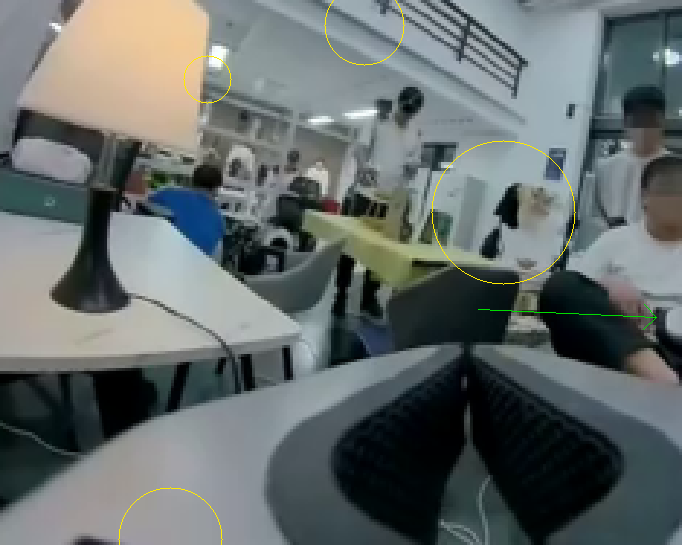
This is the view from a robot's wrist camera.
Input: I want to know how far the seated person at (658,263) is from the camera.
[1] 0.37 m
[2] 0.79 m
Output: 2
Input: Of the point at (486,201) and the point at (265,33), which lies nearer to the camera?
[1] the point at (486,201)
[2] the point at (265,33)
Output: 2
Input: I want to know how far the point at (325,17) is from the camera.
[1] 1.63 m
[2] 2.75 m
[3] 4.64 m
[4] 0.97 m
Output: 2
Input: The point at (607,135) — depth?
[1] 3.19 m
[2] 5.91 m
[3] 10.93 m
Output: 1
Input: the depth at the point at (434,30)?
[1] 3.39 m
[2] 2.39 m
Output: 1
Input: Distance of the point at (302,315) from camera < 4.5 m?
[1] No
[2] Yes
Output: 2
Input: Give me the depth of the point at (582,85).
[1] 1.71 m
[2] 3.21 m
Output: 2
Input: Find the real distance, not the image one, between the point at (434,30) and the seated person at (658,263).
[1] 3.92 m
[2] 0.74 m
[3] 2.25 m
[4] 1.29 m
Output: 1
